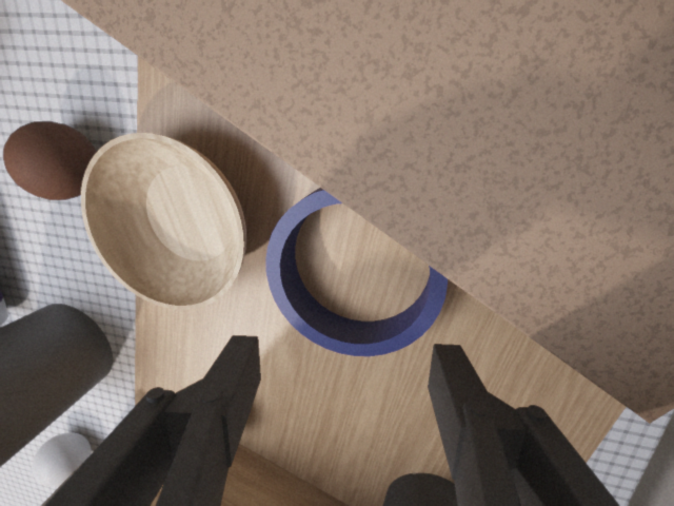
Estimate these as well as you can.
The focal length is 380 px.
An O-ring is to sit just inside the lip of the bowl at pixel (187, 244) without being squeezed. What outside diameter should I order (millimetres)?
90
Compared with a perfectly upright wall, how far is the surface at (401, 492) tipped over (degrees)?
8
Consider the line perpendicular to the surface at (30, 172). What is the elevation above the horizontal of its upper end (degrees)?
70
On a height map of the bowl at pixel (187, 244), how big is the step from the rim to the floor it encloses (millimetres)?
26
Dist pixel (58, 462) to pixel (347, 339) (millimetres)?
270
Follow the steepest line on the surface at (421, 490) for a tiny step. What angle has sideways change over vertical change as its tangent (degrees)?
8
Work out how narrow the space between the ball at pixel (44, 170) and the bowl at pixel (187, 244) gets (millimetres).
7
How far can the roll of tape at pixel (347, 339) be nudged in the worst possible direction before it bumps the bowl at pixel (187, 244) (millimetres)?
11
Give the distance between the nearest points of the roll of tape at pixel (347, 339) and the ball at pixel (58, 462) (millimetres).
245
